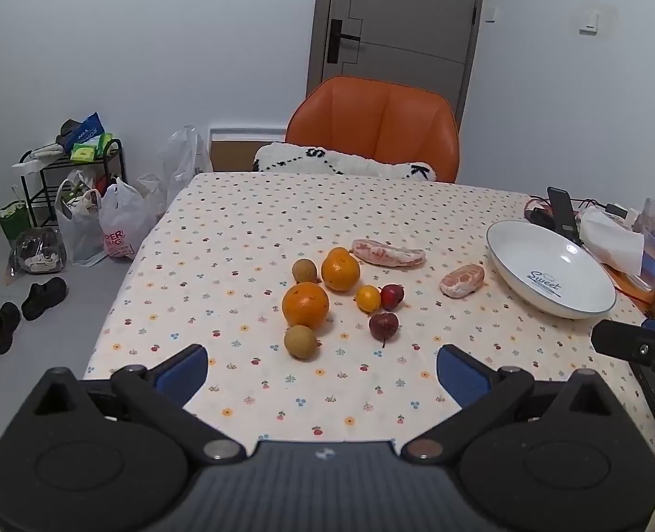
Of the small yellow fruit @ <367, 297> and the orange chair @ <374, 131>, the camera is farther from the orange chair.
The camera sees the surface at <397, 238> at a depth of 0.465 meters.
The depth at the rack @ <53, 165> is 1.392 meters.
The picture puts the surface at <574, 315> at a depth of 0.316 meters.
